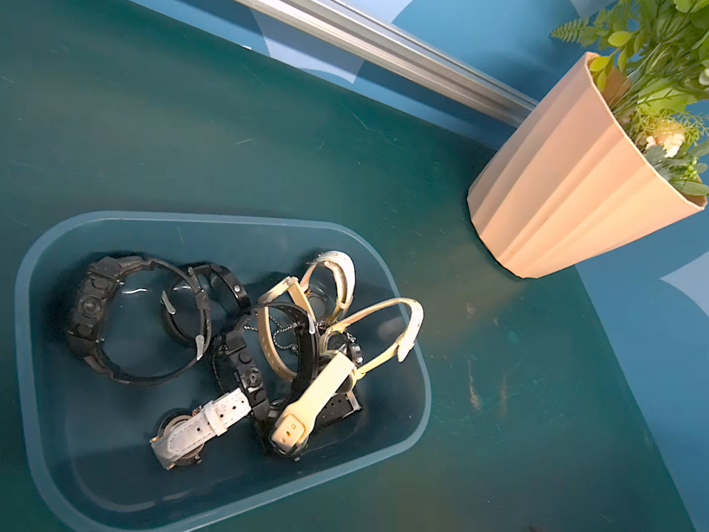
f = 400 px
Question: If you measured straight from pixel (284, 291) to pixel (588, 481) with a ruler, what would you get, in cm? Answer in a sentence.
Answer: Taking depth into account, pixel (284, 291) and pixel (588, 481) are 39.5 cm apart.

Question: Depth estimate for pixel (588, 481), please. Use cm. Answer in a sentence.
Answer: The depth of pixel (588, 481) is 45.1 cm.

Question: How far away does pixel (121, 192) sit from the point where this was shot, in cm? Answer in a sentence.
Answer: Seen from the camera, pixel (121, 192) lies at a depth of 28.2 cm.

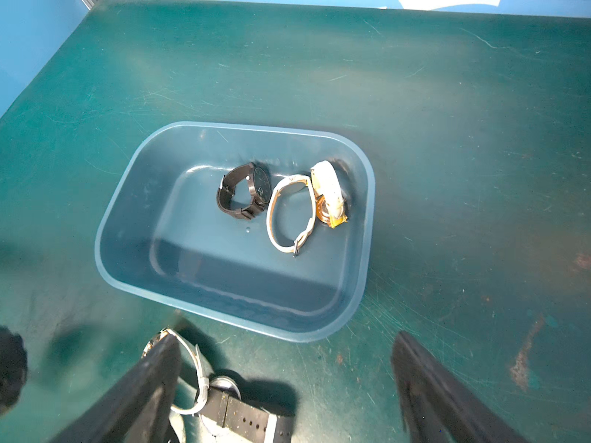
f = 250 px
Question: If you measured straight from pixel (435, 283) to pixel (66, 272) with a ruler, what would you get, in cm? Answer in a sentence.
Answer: Taking depth into account, pixel (435, 283) and pixel (66, 272) are 41.1 cm apart.

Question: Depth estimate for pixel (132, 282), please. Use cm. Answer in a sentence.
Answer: The depth of pixel (132, 282) is 21.1 cm.

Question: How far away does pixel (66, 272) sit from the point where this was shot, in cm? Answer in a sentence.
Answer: Seen from the camera, pixel (66, 272) lies at a depth of 28.5 cm.

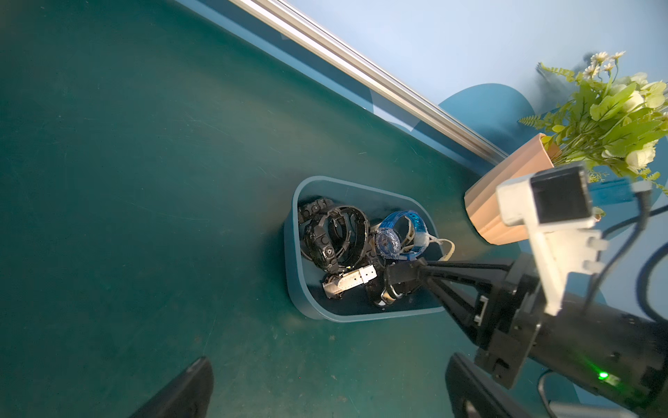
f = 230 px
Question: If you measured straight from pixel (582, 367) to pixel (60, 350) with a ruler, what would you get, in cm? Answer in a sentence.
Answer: Taking depth into account, pixel (582, 367) and pixel (60, 350) are 36.6 cm apart.

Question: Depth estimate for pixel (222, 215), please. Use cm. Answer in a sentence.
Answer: The depth of pixel (222, 215) is 26.6 cm.

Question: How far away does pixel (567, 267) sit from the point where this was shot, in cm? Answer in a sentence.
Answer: Seen from the camera, pixel (567, 267) lies at a depth of 14.4 cm.

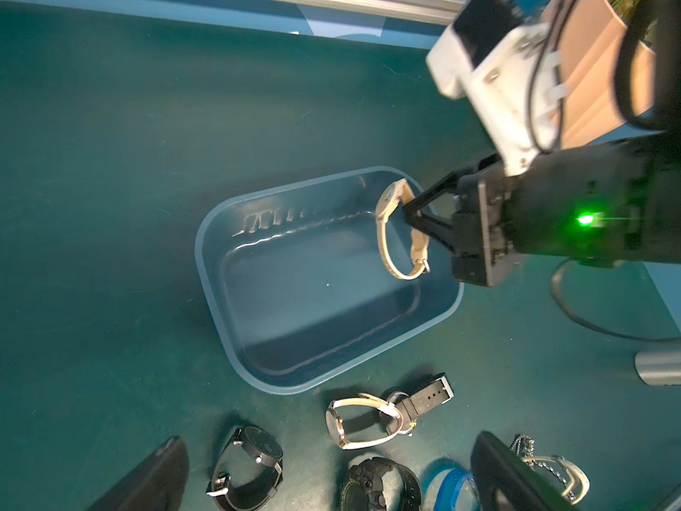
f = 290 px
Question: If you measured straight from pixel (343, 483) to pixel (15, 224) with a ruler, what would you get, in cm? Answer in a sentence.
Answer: Taking depth into account, pixel (343, 483) and pixel (15, 224) are 35.4 cm apart.

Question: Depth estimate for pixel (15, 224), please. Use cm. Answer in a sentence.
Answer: The depth of pixel (15, 224) is 23.4 cm.

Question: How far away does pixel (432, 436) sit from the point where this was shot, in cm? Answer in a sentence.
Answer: Seen from the camera, pixel (432, 436) lies at a depth of 29.7 cm.

